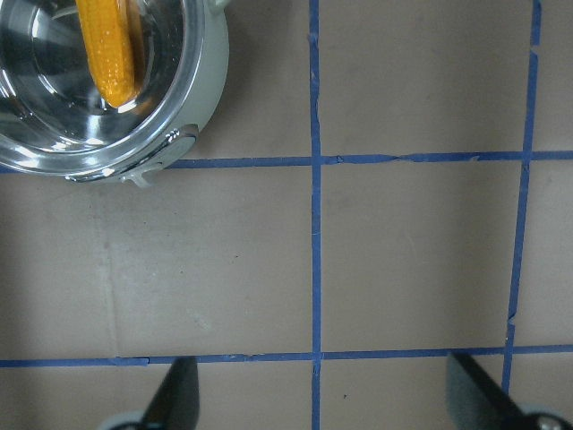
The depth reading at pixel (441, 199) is 47.3 cm.
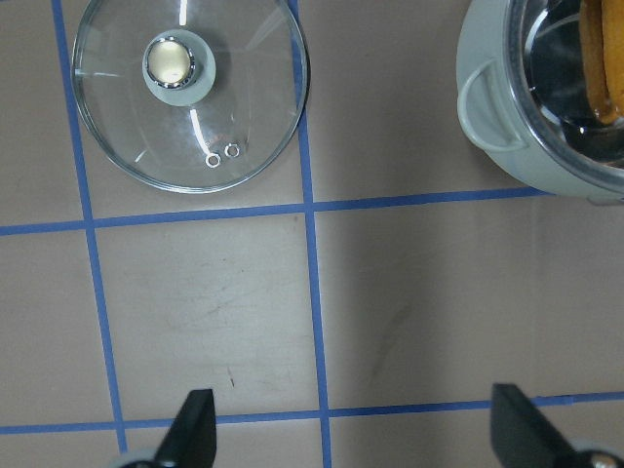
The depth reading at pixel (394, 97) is 46.0 cm.
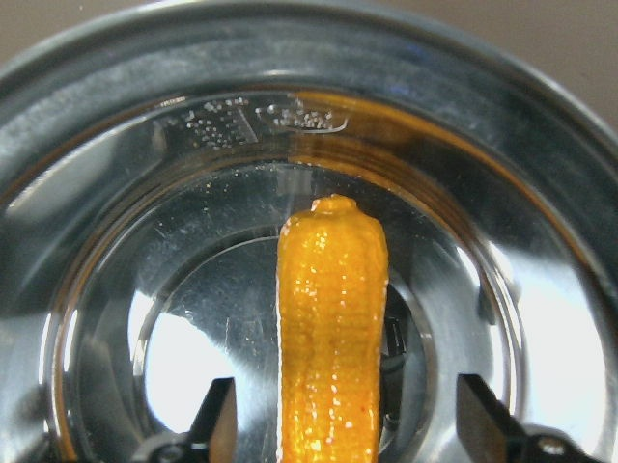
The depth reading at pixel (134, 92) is 12.0 cm.
